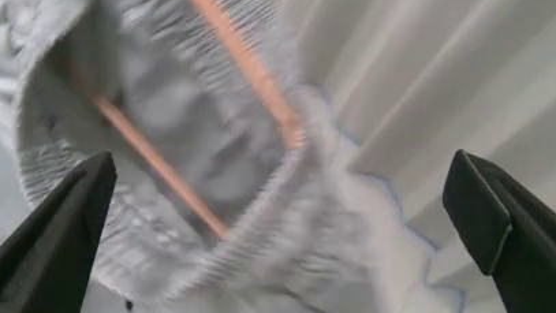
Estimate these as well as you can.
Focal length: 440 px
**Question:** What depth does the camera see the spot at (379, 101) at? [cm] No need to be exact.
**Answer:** 141 cm

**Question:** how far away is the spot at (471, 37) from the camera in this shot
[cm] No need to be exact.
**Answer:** 107 cm

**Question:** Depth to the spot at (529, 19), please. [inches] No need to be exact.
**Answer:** 39 in

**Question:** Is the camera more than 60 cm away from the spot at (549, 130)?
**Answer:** yes

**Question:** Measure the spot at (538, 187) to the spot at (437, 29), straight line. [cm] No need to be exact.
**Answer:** 46 cm

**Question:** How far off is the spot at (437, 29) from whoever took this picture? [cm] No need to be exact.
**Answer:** 117 cm

